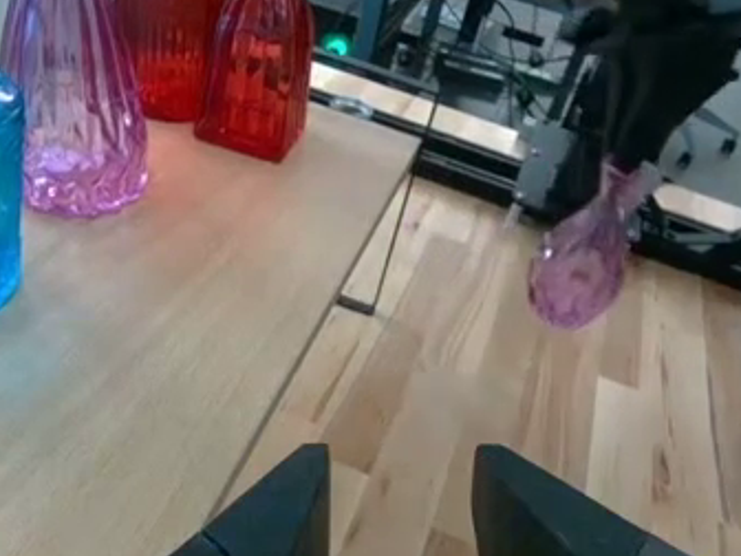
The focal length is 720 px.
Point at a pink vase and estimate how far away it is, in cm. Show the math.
Pixel: (574, 272)
Edges: (555, 229), (626, 254)
Size in the image = sqrt((626 - 555)^2 + (254 - 229)^2) = 75 px
Actual size: about 4.6 cm
Depth = focal length * actual size / size in the image = 720 * 4.6 / 75 = 44.2 cm
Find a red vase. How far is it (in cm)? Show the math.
Pixel: (261, 67)
Edges: (215, 41), (308, 59)
Size in the image = sqrt((308 - 215)^2 + (59 - 41)^2) = 95 px
Actual size: about 4.8 cm
Depth = focal length * actual size / size in the image = 720 * 4.8 / 95 = 36.4 cm
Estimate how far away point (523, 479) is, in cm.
9.1
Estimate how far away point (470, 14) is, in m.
2.888
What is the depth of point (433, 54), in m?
2.746
